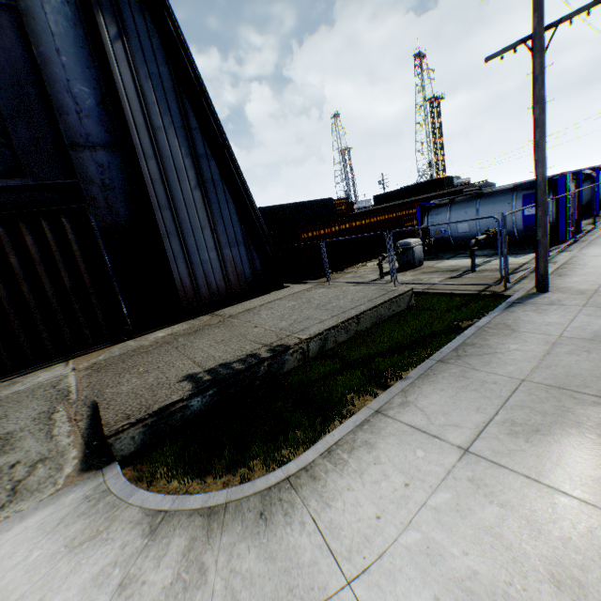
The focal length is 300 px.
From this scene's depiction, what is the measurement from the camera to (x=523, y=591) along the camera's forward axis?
2.21 meters

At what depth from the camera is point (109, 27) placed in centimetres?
937

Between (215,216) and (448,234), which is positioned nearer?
(215,216)

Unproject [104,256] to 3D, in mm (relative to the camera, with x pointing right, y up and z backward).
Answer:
(-6231, 1390, -9562)

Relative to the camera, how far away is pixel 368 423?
14.2 ft

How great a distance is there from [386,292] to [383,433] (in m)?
5.77

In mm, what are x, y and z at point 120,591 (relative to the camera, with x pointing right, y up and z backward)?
(-1660, -2682, -2773)

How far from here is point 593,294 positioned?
719 centimetres

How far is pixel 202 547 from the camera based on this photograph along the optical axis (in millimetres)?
3020

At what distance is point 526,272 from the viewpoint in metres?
10.1

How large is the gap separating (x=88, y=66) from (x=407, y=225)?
62.6 ft

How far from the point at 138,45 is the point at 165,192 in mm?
4633

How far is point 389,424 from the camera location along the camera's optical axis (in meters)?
4.21

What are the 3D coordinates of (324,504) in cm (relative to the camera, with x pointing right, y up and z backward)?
(26, -218, -321)

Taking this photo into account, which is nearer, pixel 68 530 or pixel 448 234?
pixel 68 530

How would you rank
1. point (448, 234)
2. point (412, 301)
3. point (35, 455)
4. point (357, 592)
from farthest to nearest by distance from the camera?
point (448, 234), point (412, 301), point (35, 455), point (357, 592)

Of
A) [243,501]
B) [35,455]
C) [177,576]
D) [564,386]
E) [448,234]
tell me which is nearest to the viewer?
[177,576]

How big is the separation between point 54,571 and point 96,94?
11639 millimetres

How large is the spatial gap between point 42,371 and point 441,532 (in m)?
10.3

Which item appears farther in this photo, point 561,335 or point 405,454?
point 561,335

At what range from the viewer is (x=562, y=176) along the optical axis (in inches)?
502

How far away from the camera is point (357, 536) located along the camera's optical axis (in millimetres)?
2820

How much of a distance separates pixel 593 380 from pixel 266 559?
4.86 meters
